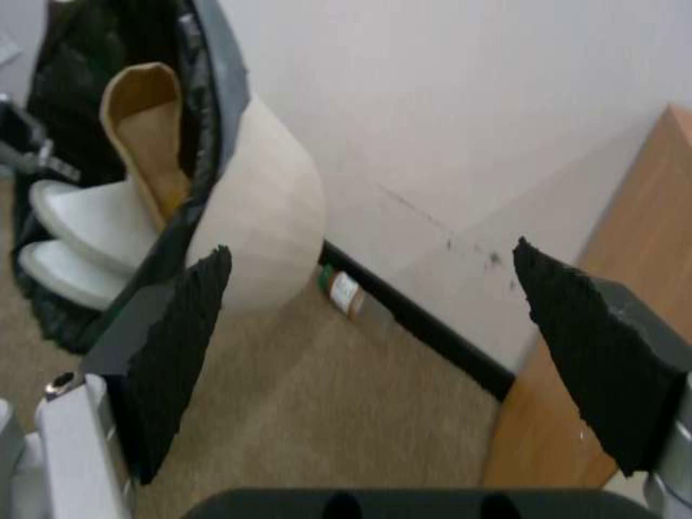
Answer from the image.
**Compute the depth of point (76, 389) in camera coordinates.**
6.5 cm

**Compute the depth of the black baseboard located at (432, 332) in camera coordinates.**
71.5 cm

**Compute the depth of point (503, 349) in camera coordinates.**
65.1 cm

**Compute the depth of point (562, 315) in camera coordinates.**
10.2 cm

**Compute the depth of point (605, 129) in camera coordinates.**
44.6 cm

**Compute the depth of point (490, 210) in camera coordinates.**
56.7 cm

